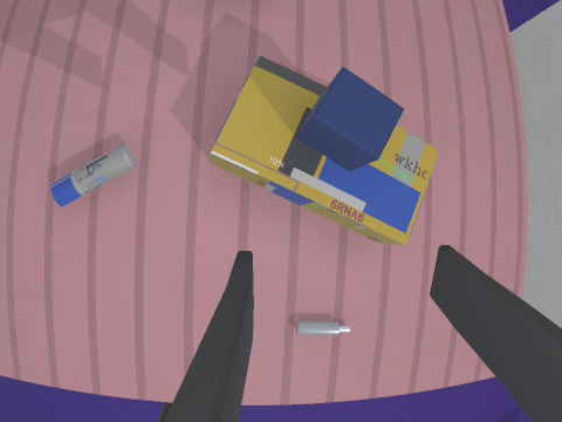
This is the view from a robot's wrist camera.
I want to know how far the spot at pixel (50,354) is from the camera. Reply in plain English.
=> About 25.7 cm.
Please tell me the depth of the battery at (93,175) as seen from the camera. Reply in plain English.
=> Roughly 25.0 cm.
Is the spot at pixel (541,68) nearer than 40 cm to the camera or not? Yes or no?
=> No.
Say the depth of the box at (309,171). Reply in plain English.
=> 24.3 cm, roughly.
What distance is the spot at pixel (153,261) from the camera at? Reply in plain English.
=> The depth is 27.5 cm.
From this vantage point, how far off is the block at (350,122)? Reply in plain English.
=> I'd say 19.4 cm.
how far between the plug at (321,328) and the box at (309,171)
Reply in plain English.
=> Somewhere around 12.8 cm.
